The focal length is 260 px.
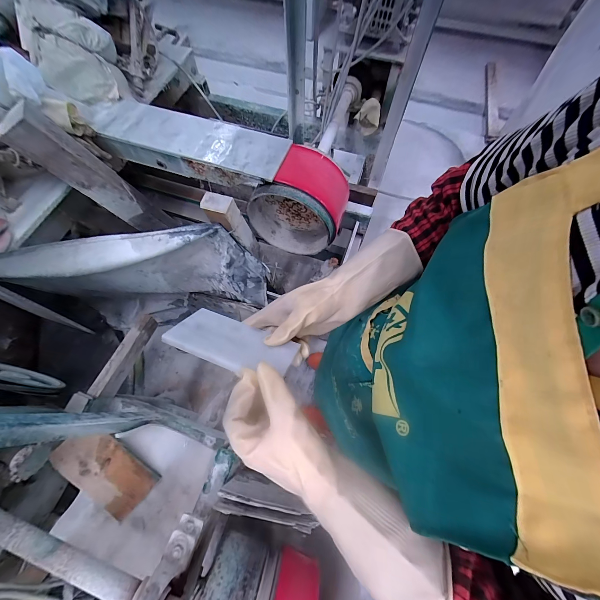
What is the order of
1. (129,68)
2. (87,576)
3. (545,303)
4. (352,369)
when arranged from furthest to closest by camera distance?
(129,68) → (87,576) → (352,369) → (545,303)

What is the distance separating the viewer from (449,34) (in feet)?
5.86

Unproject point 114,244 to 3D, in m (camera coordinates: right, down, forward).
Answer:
(-0.498, -0.150, 0.694)

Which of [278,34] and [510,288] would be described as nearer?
[510,288]

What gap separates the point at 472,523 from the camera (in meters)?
0.17

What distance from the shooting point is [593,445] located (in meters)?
0.14

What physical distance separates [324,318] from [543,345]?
0.719ft

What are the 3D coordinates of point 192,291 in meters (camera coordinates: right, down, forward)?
(-0.445, -0.035, 1.072)

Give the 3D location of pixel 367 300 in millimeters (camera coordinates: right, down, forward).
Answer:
(93, 1, 353)

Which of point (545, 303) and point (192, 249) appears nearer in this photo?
point (545, 303)

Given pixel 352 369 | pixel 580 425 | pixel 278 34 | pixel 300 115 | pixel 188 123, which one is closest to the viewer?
pixel 580 425

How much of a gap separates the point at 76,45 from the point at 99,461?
3.577 feet

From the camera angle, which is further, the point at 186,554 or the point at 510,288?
the point at 186,554

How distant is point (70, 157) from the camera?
2.093 feet

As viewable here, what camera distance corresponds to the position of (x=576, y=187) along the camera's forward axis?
0.510 feet

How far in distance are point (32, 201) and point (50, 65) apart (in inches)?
14.62

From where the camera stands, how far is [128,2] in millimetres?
749

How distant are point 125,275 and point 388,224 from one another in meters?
1.35

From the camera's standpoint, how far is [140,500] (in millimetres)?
663

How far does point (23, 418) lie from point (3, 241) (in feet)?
1.70

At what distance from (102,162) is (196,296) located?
54.8 cm

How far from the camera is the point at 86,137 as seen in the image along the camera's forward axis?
702 millimetres

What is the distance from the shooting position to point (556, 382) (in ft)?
0.51
